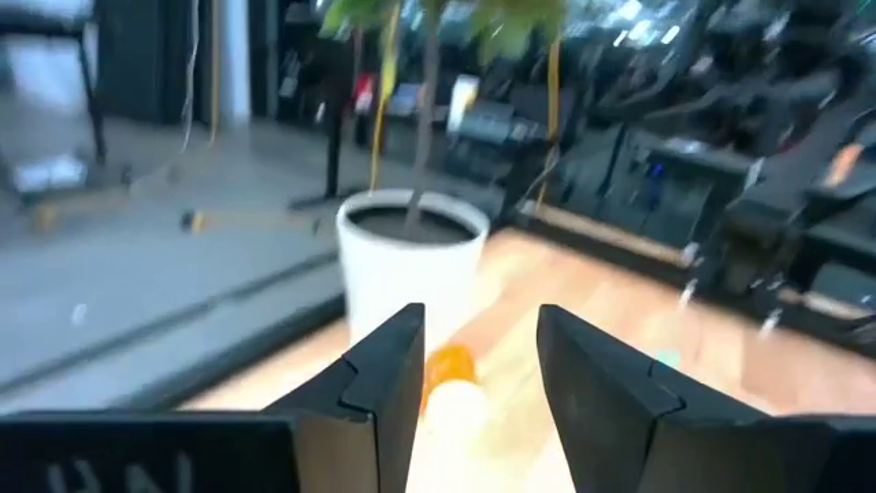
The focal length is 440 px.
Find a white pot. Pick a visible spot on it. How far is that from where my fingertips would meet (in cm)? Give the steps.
Where the fingertips would meet: at (483, 329), depth ≈ 11.0 cm
White pot: at (400, 273), depth ≈ 35.6 cm
Ahead = object depth - fingertip depth = 35.6 - 11.0 = 24.6 cm
Right of the fingertips ≈ -4.4 cm
Down from the fingertips ≈ -0.2 cm
Distance = √(ahead² + right² + down²) = √(24.6² + (-4.4)² + (-0.2)²) = 25.0 cm
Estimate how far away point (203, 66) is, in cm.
405.0
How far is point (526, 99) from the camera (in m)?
2.67
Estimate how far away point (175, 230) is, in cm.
261.1
